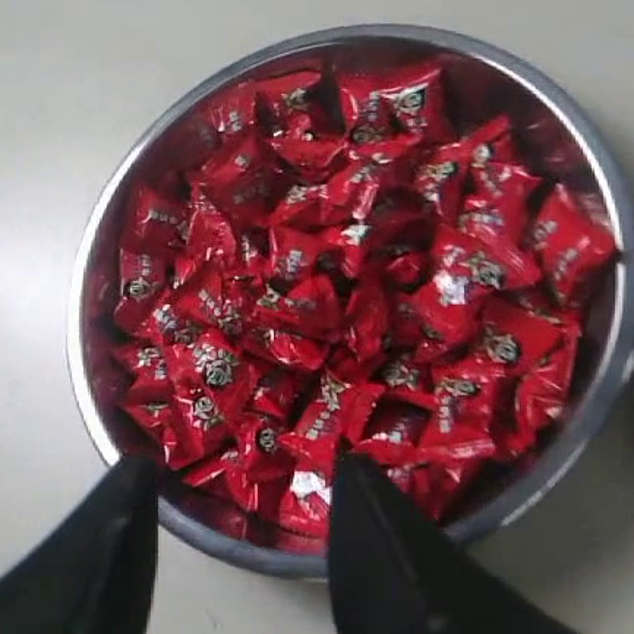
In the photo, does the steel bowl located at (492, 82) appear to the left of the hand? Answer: no
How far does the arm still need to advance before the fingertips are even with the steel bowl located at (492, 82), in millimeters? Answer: Approximately 210 millimeters.
